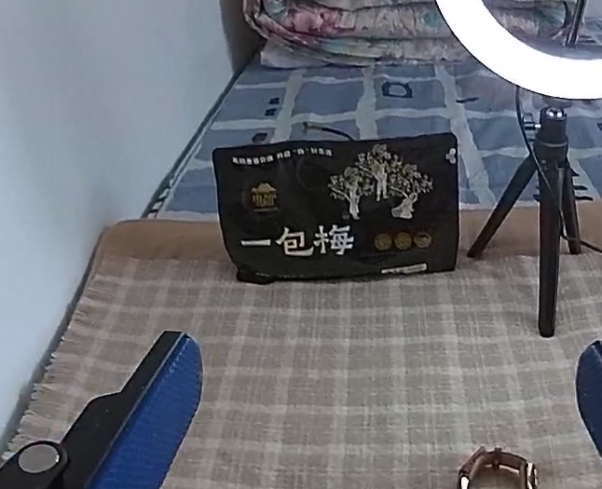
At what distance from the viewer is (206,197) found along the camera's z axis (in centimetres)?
78.1

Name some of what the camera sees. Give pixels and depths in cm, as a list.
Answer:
- black bag (335,210): 55.3 cm
- checked blanket (287,414): 45.4 cm

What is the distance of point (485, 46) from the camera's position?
403mm

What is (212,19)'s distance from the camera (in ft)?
3.490

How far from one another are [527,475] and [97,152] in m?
0.570

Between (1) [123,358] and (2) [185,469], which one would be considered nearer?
(2) [185,469]

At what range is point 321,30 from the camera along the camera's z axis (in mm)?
1120

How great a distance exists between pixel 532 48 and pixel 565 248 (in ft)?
0.858

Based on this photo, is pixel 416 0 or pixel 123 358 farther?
pixel 416 0

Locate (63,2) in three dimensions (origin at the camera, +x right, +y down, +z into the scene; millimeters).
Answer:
(-268, -255, 551)

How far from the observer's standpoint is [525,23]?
3.563 feet

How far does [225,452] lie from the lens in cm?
42.5

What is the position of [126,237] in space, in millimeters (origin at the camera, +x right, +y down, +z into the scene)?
(-208, -5, 661)

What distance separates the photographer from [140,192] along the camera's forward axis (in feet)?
2.557

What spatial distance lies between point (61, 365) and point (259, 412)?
20.5 cm

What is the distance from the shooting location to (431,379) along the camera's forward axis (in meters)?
0.465

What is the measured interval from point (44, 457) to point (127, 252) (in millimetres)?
590

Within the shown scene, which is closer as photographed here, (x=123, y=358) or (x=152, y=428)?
(x=152, y=428)
